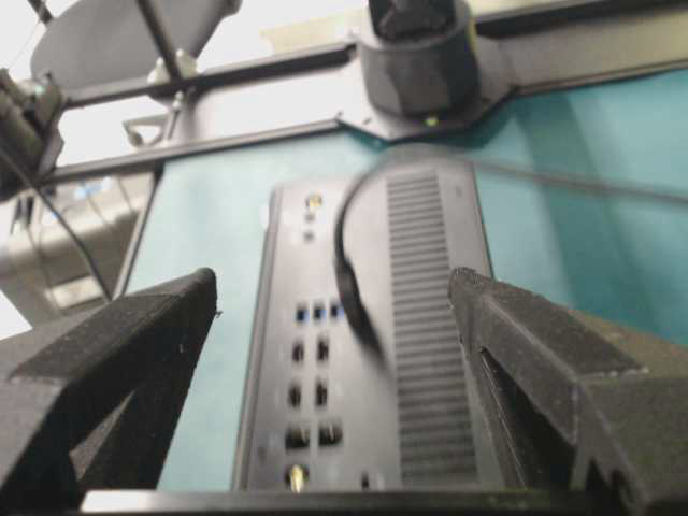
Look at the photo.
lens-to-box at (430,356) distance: 30.8 centimeters
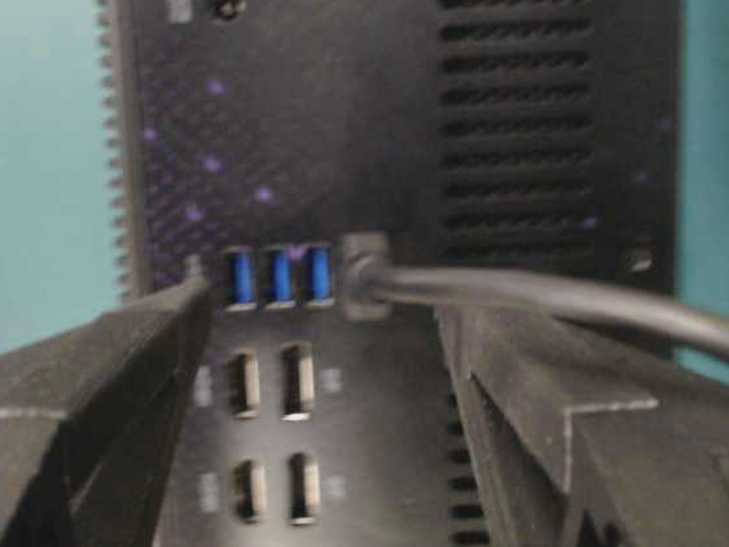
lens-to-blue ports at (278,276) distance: 19.2 centimeters
